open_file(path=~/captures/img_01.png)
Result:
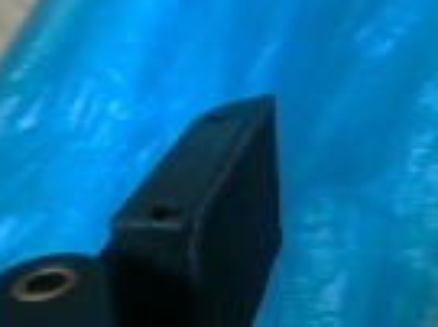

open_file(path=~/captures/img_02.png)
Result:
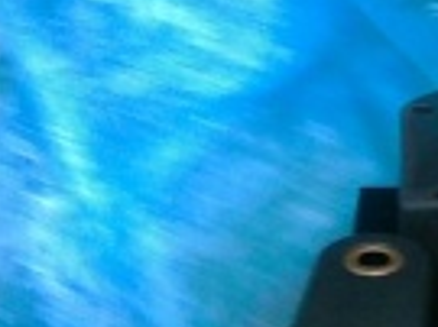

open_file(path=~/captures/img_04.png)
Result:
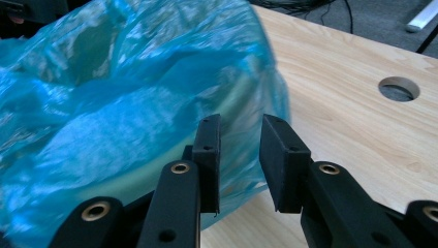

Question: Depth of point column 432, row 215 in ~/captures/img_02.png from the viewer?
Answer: 7.5 cm.

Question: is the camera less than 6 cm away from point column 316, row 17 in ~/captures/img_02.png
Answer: No.

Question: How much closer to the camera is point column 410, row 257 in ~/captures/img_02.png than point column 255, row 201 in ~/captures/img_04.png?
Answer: 20.4 cm.

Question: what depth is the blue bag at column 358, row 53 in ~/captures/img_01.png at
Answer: 13.1 cm.

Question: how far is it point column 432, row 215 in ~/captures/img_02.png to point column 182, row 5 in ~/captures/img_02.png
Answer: 7.6 cm.

